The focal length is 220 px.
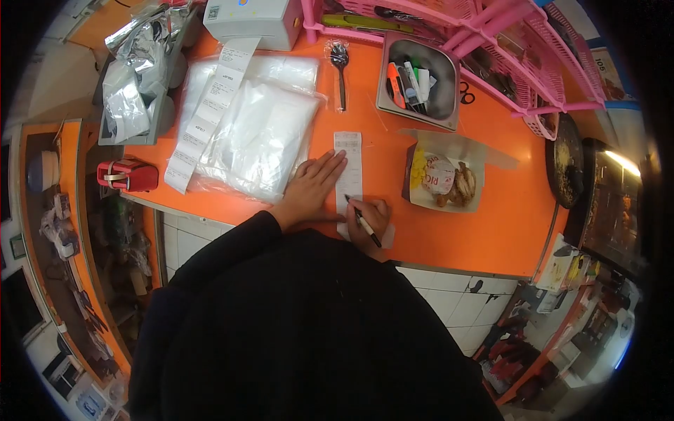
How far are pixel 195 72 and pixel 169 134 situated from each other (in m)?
0.163

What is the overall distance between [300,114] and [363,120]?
0.441ft

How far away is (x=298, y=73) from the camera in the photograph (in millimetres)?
375

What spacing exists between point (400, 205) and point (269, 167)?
28.2cm

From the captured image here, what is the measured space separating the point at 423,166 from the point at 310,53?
13.59 inches

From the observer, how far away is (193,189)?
16.52 inches

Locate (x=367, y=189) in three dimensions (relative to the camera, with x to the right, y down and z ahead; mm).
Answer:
(92, -43, 445)

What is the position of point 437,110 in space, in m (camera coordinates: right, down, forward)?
(0.246, -0.213, 0.384)

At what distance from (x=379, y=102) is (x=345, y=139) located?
0.117 m

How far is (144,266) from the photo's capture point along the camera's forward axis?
104.2 centimetres

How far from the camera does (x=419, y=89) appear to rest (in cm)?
37.3

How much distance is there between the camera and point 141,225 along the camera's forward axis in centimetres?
117.4

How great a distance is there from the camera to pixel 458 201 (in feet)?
1.394

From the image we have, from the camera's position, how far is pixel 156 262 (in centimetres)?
122.8

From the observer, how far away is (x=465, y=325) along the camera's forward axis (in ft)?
4.946

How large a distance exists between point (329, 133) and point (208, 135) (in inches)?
10.01

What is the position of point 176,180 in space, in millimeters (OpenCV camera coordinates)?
(-322, -63, 389)

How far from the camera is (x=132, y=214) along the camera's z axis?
40.39 inches
